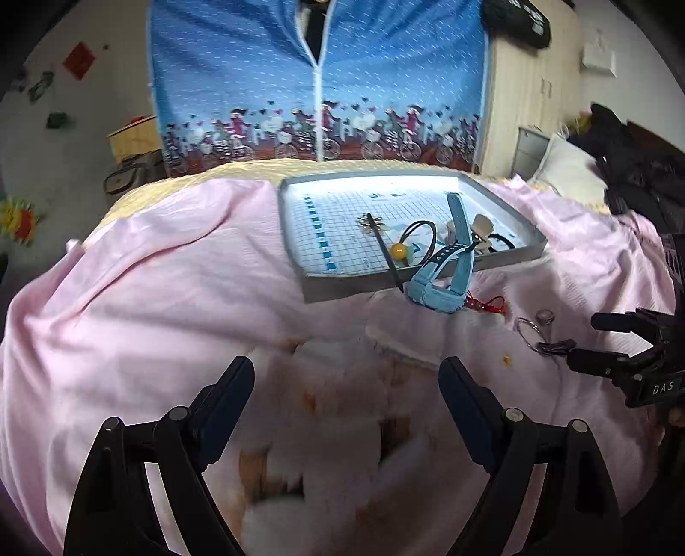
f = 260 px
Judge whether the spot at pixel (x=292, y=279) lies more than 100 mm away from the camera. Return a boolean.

True

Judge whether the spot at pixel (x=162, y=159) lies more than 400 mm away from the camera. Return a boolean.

True

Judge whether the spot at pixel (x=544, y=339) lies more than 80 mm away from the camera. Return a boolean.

True

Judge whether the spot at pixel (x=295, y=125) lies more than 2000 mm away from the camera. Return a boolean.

False

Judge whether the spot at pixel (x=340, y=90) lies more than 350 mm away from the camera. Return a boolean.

True

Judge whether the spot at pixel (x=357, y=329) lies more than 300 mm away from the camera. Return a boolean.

False

